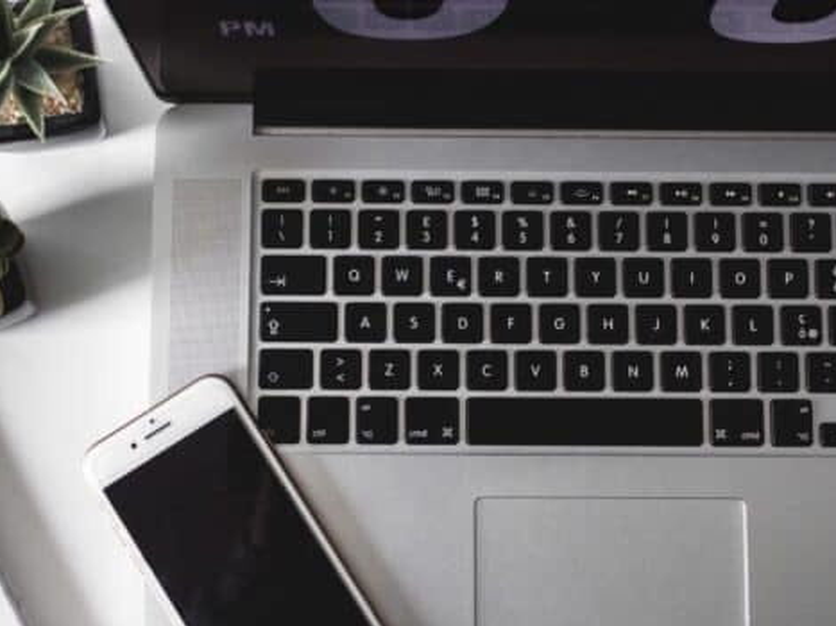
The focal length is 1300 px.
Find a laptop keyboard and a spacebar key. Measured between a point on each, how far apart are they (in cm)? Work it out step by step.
Laptop keyboard: pixel (607, 313), depth: about 49.8 cm
Spacebar key: pixel (584, 422), depth: about 49.7 cm
Gap across the image: about 4.3 cm
Depth gap = 49.8 - 49.7 = 0.1 cm
Straight-line distance = sqrt(gap across the image^2 + depth gap^2) = sqrt(4.3^2 + 0.1^2) = 4.3 cm
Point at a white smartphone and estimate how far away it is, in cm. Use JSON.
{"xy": [244, 567], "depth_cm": 50.6}
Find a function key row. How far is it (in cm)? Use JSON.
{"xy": [611, 195], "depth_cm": 50.4}
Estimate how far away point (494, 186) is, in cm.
50.5
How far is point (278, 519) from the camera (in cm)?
50.3
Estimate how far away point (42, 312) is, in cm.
53.5
